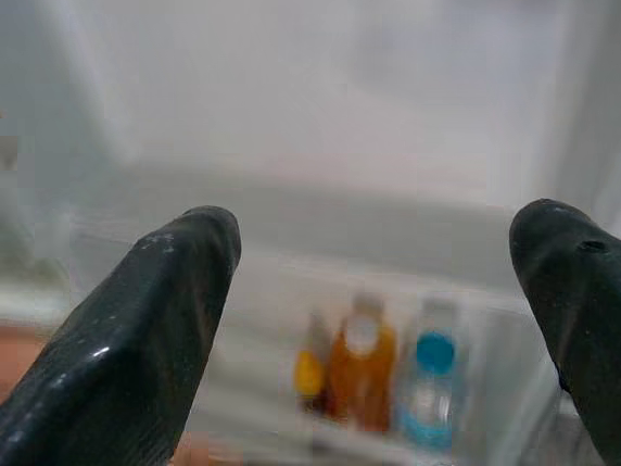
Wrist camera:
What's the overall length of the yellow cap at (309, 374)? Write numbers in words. forty-one millimetres
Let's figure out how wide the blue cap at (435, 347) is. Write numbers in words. twenty-nine millimetres
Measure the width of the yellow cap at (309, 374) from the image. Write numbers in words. twenty-nine millimetres
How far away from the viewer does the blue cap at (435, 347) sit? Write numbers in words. three hundred forty-three millimetres
